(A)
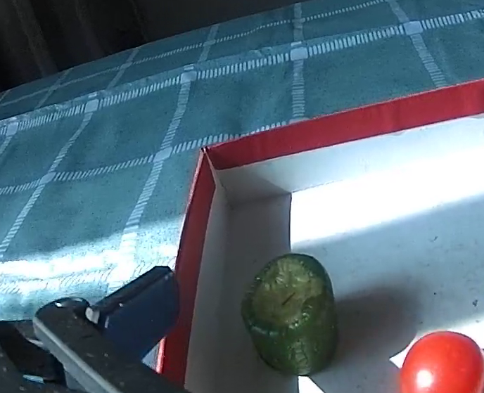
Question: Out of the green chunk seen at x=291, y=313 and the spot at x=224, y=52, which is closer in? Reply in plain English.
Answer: In the depth comparison of the green chunk seen at x=291, y=313 and the spot at x=224, y=52, the closer one is the green chunk seen at x=291, y=313.

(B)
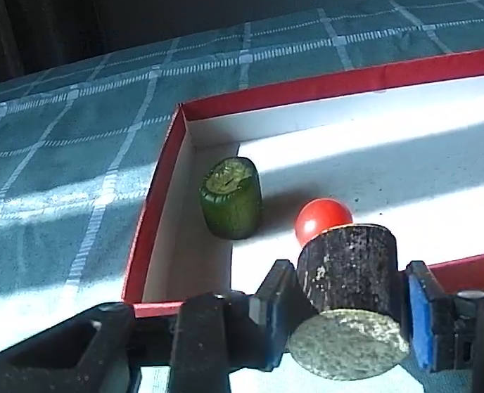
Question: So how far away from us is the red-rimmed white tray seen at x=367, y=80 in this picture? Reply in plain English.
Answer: The depth of the red-rimmed white tray seen at x=367, y=80 is 33.3cm.

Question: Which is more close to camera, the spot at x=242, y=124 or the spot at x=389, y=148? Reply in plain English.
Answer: Comparing the spot at x=242, y=124 with the spot at x=389, y=148, the nearer to the camera is the spot at x=389, y=148.

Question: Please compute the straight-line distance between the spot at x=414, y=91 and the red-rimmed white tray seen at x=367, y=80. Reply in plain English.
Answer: The spot at x=414, y=91 and the red-rimmed white tray seen at x=367, y=80 are 3.3cm apart.

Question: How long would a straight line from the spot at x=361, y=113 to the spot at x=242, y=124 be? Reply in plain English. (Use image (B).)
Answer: A string stretched from the spot at x=361, y=113 to the spot at x=242, y=124 would measure 8.0cm.

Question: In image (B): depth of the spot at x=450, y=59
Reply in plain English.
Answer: The camera's distance to the spot at x=450, y=59 comes out to 32.4cm.

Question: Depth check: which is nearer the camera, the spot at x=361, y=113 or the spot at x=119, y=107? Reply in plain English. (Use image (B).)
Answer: Comparing how far the spot at x=361, y=113 and the spot at x=119, y=107 are from the camera, the nearer is the spot at x=361, y=113.

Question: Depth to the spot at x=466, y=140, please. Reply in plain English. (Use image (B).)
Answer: The spot at x=466, y=140 has a depth from the camera of 29.2cm.

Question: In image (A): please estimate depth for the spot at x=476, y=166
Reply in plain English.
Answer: The spot at x=476, y=166 is at a depth of 22.5cm.

